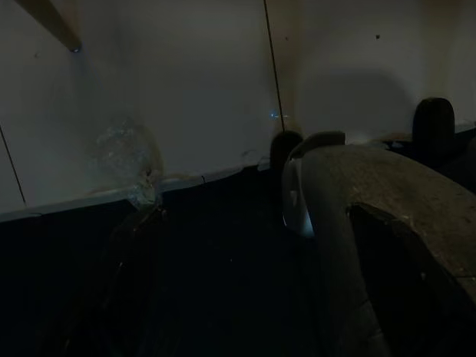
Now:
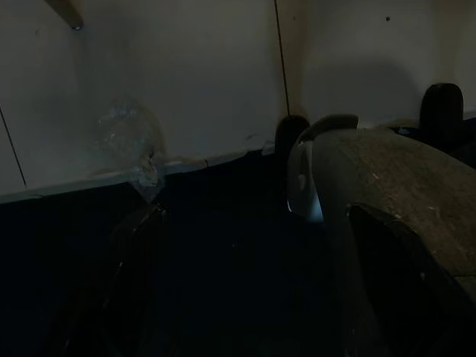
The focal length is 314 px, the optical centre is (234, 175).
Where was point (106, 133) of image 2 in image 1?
[104, 151]
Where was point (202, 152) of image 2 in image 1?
[198, 169]
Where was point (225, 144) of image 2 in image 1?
[221, 161]
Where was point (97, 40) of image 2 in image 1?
[94, 61]
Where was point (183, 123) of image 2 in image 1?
[180, 141]
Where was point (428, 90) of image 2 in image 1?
[420, 105]
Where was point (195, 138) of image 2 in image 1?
[191, 155]
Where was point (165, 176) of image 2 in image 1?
[162, 194]
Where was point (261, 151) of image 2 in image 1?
[257, 167]
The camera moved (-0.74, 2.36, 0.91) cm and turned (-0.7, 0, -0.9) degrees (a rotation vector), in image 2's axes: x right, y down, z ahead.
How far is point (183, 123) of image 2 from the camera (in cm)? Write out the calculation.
In image 1: (180, 141)
Lens distortion: small
Corrected for the turn = (180, 141) rotated by (0.7, 0, 0.9) degrees = (180, 136)
Parallax in y = 136 − 123 = 13 px
Pixels from centre = 136 − 175 = -39 px
Depth = (focal length × move down − pixels from centre × move ahead) / parallax = (314 × 2.36 − (-39) × 0.91) / 13 = (741.04 − (-35.49)) / 13 = 776.53 / 13 = 59.7 cm
